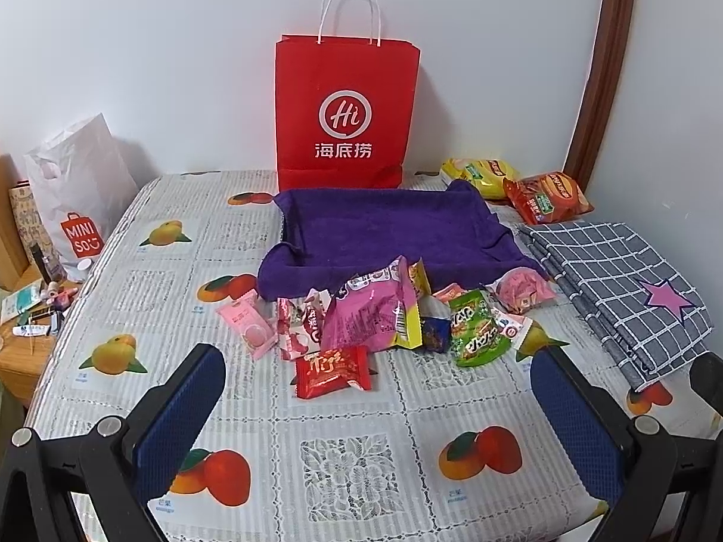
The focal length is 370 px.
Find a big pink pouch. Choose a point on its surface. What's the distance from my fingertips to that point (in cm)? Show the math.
Where the fingertips would meet: pixel (377, 336), depth ≈ 13.1 cm
Big pink pouch: pixel (371, 315), depth ≈ 36.2 cm
Ahead = object depth − fingertip depth = 36.2 − 13.1 = 23.1 cm
Right of the fingertips ≈ -0.7 cm
Down from the fingertips ≈ 3.9 cm
Straight-line distance = √(ahead² + right² + down²) = √(23.1² + (-0.7)² + 3.9²) = 23.4 cm
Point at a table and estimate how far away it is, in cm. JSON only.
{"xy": [326, 431], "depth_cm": 29.1}
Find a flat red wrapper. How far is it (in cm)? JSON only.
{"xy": [333, 369], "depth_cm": 32.6}
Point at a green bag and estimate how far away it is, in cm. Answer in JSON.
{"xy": [478, 335], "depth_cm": 37.1}
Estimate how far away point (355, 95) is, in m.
0.54
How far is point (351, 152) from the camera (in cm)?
60.6
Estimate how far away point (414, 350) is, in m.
0.39
